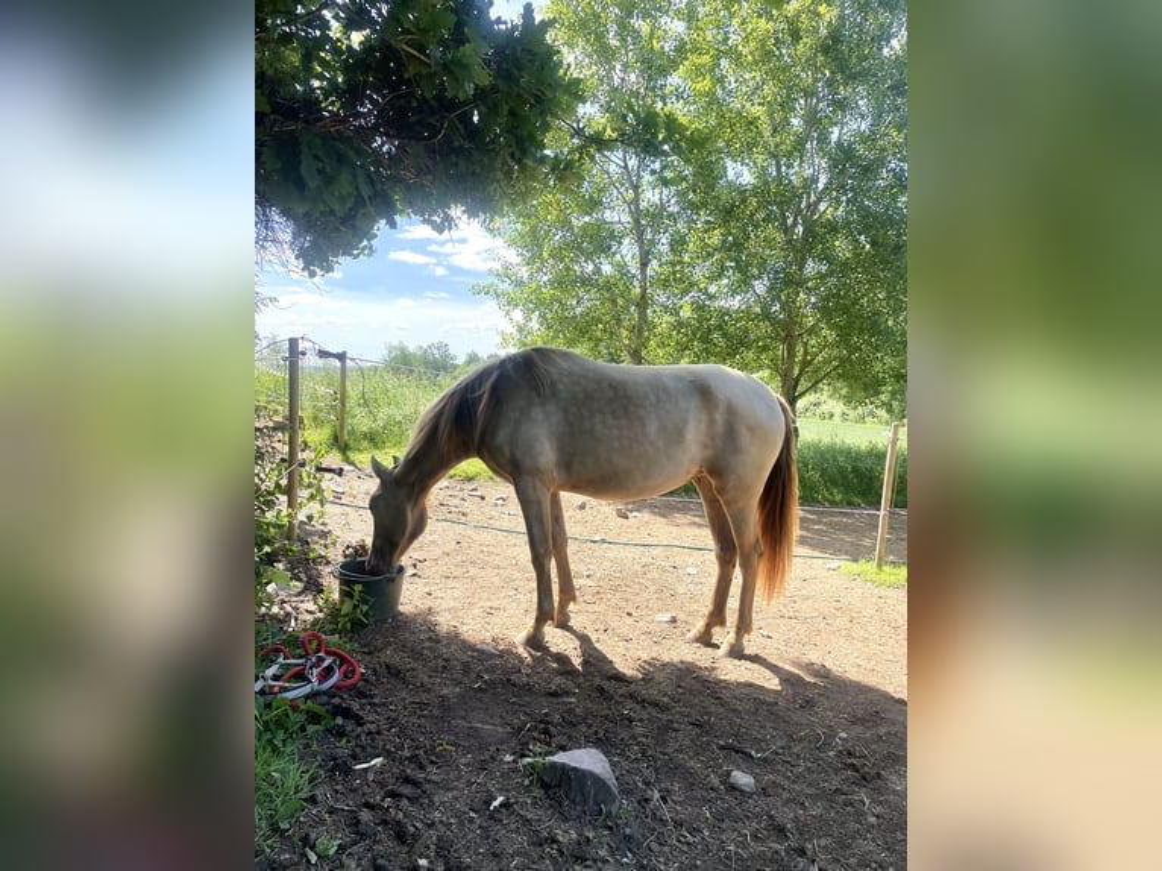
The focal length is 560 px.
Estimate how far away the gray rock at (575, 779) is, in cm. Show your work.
Edge pixels: (540, 779), (616, 779)
True size: about 24.5 cm
Size in pixels = 616 - 540 = 76 px
Distance from the camera = focal length * true size / size in pixels = 560 * 24.5 / 76 = 180.5 cm
